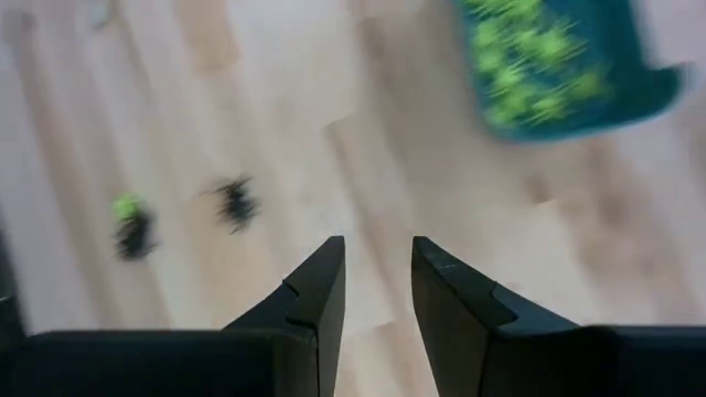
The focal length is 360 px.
Would shifting the gripper to the right, as the camera sees it, shrink its sideways misalignment with the black spider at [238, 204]?
no
Sliding the teal bin at [643, 89] straight sideways out of the frame, which way is the shorter trip, right or left?
right
When the gripper slides sideways to push the black spider, which side of the gripper trails, right or left, from the camera's view?
right
